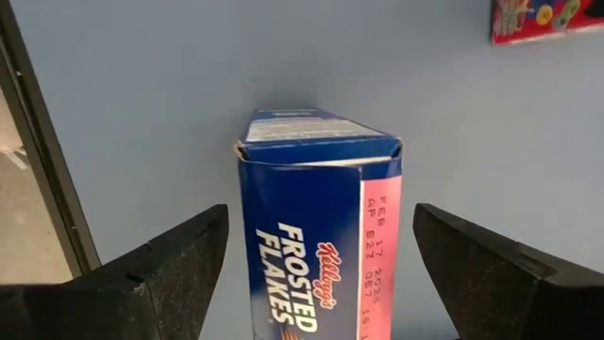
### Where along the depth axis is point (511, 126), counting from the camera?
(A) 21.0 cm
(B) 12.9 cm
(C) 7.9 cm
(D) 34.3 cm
(A) 21.0 cm

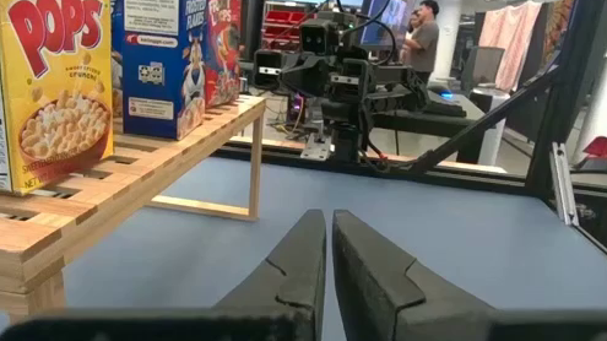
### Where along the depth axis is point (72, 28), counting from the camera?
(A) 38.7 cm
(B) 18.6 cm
(B) 18.6 cm

